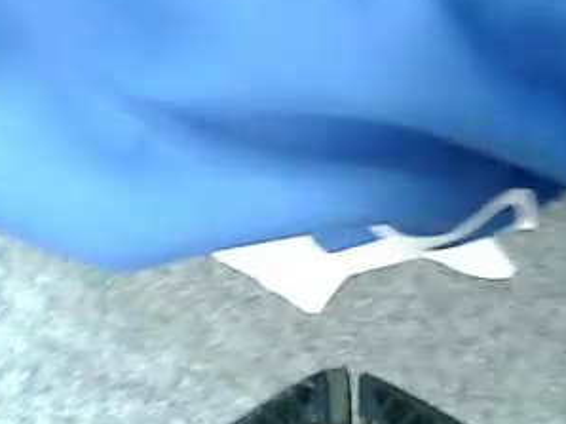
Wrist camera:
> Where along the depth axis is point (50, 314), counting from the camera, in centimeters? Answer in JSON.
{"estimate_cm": 24.4}
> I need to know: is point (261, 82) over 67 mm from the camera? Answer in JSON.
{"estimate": true}
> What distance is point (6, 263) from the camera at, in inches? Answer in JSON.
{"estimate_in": 9.6}
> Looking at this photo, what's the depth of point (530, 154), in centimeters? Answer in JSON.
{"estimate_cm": 11.5}
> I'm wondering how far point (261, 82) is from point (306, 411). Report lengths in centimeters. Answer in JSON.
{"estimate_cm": 4.5}
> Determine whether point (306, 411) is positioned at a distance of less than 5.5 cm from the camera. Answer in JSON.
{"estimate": false}
